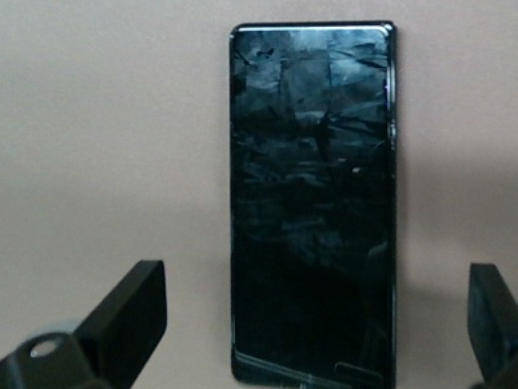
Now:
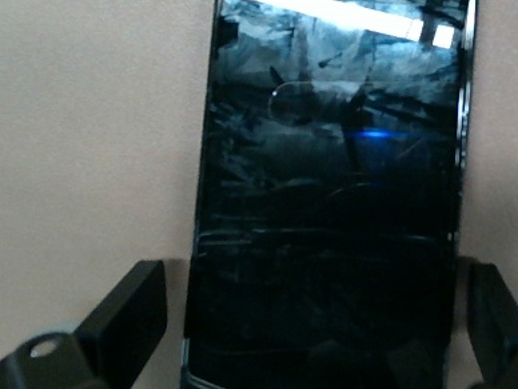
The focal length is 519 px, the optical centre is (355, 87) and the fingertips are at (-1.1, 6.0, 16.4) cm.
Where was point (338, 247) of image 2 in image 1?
[321, 215]
